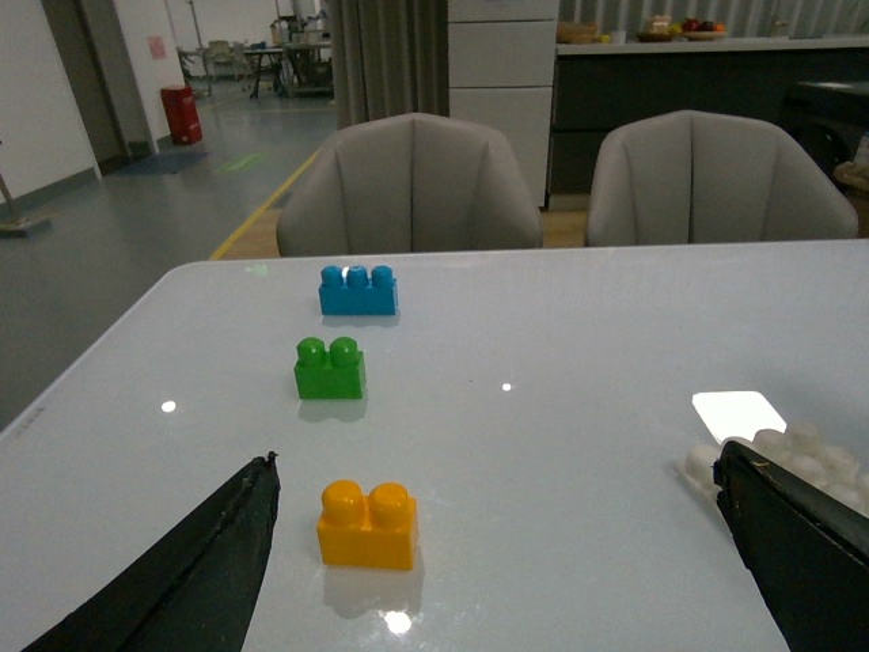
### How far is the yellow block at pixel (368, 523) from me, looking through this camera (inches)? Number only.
14.1

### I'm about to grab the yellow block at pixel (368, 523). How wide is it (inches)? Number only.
2.6

